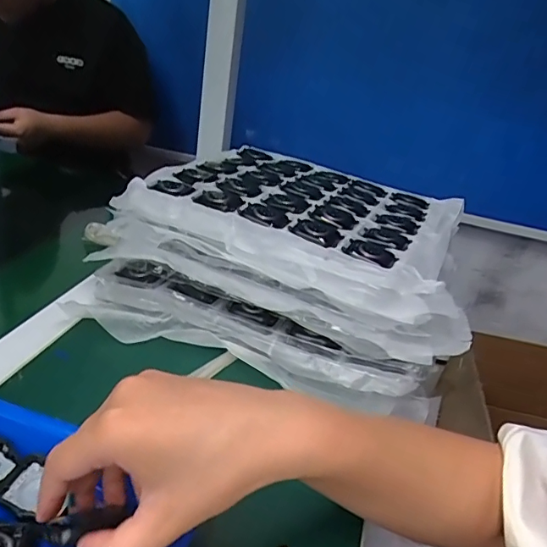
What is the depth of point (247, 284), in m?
0.48
